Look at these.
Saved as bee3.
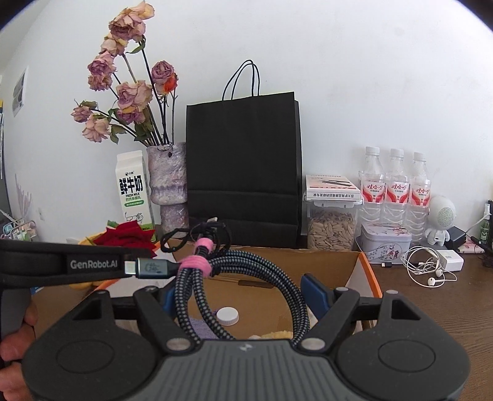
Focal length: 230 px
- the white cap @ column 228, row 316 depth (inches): 11
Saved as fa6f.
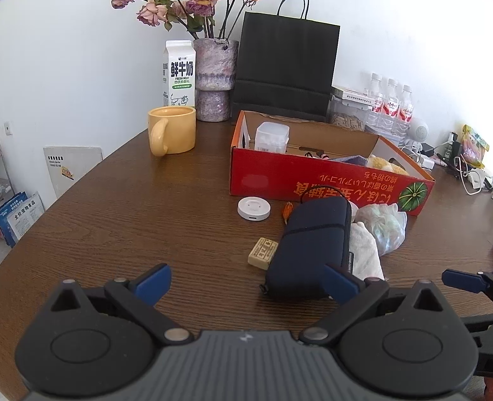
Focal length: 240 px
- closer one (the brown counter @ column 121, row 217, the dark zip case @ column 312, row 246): dark zip case
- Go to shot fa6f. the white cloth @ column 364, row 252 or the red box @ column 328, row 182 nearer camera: white cloth
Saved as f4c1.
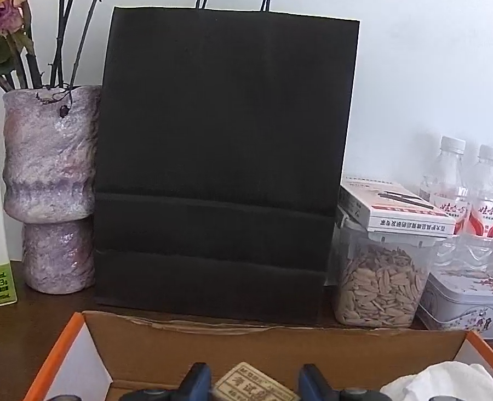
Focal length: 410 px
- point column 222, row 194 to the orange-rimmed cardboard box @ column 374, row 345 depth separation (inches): 5
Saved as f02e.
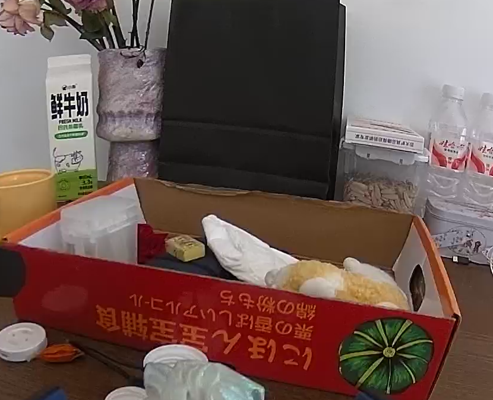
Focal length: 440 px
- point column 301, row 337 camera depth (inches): 10
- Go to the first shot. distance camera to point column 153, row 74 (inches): 14
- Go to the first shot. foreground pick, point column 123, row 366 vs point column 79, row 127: point column 123, row 366
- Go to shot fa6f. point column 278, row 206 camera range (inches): 12
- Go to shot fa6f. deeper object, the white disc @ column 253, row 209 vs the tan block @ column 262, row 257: white disc
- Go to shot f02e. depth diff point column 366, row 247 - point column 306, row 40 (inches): -4
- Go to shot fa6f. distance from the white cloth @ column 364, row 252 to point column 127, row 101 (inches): 34
